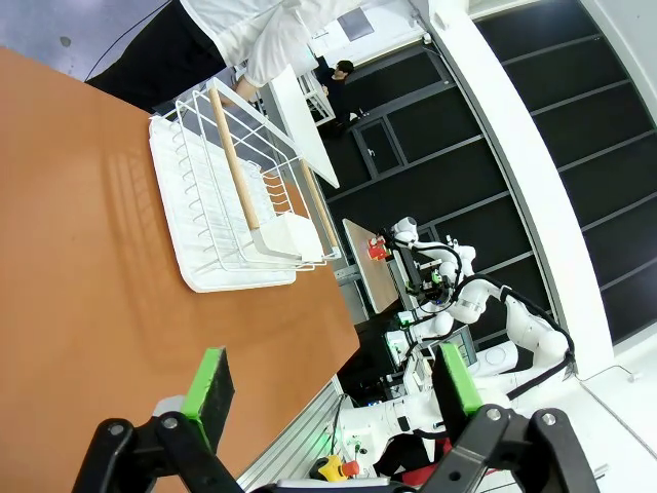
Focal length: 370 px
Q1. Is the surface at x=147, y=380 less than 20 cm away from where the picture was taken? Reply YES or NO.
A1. NO.

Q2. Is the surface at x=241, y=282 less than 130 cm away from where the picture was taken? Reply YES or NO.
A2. YES.

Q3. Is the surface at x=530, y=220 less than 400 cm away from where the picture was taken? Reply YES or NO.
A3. YES.

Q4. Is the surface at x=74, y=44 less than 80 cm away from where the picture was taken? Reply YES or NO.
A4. NO.

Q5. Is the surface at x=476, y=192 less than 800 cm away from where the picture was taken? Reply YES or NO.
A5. YES.

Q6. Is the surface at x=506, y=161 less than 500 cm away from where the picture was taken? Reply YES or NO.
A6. YES.

